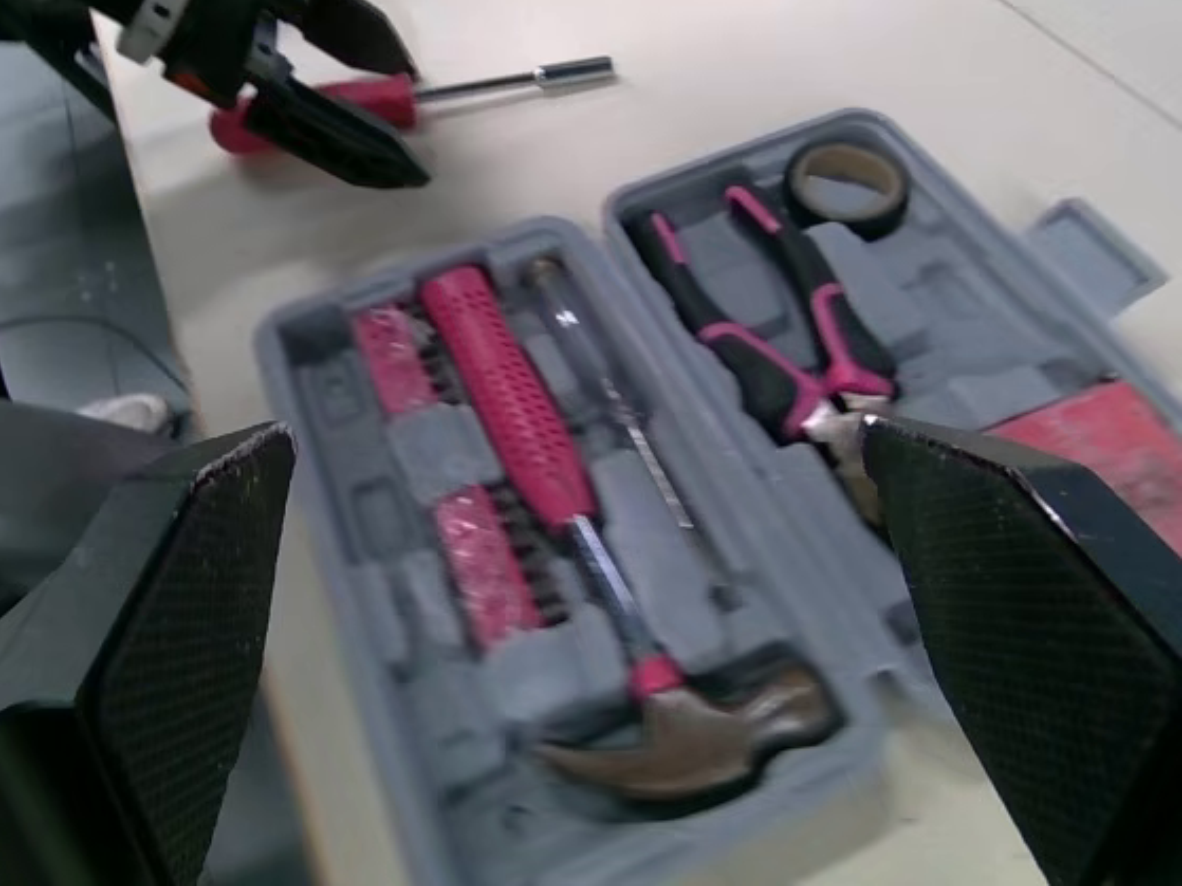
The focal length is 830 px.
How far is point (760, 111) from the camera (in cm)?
34.1
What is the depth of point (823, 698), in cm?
20.5
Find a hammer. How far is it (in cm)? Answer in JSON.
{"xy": [700, 747], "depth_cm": 20.1}
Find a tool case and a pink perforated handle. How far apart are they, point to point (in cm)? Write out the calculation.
Tool case: pixel (992, 320), depth ~ 26.4 cm
Pink perforated handle: pixel (516, 411), depth ~ 25.6 cm
Difference in the image plane ~ 15.6 cm
Depth difference = 26.4 - 25.6 = 0.8 cm
Straight-line distance = sqrt(difference in the image plane**2 + depth difference**2) = sqrt(15.6**2 + 0.8**2) = 15.6 cm
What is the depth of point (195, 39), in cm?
28.3
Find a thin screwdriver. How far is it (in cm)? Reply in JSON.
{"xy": [390, 98], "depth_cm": 34.8}
